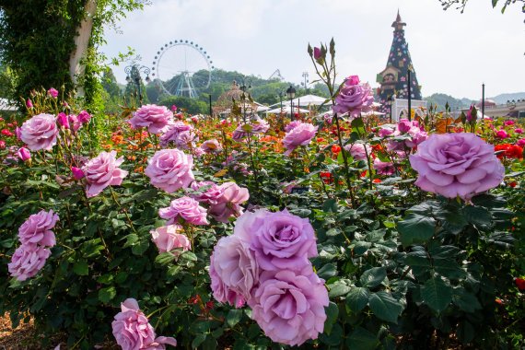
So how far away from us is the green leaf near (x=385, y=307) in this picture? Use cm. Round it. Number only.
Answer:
73
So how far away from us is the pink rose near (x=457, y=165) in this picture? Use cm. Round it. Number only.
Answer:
72
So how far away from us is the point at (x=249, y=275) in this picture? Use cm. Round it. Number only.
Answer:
69
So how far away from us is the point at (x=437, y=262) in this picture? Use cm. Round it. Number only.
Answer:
74
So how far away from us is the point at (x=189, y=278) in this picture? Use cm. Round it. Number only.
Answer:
79
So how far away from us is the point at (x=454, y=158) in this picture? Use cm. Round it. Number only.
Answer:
72
